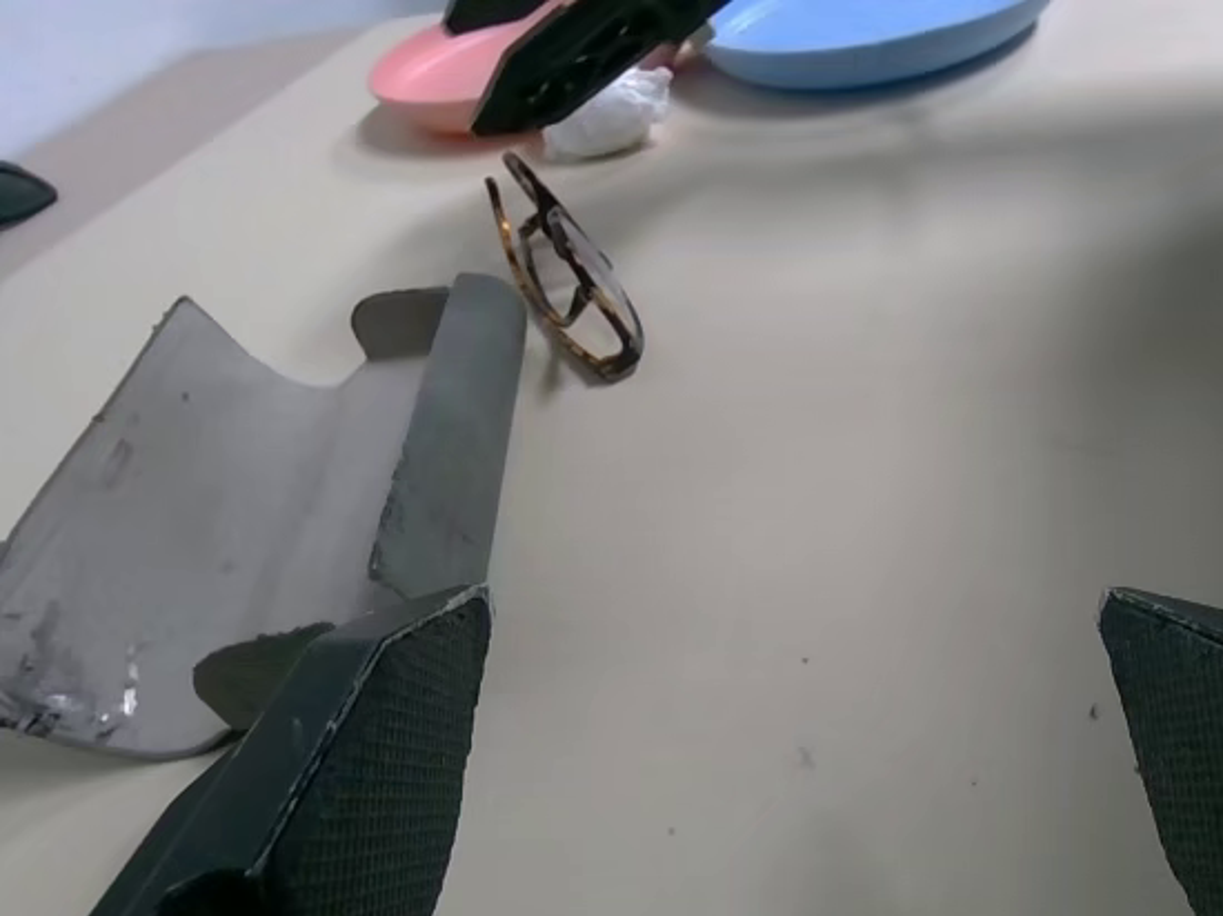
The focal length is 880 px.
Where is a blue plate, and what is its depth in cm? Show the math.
Location: (748, 50)
Endpoints: (710, 45), (999, 45)
Span in the image = 999 - 710 = 289 px
Actual span ≈ 13.9 cm
Depth = focal length · actual span / span in the image = 880 · 13.9 / 289 = 42.3 cm
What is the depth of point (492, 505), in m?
0.241
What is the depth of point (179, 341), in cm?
28.3
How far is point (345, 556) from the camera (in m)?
0.247
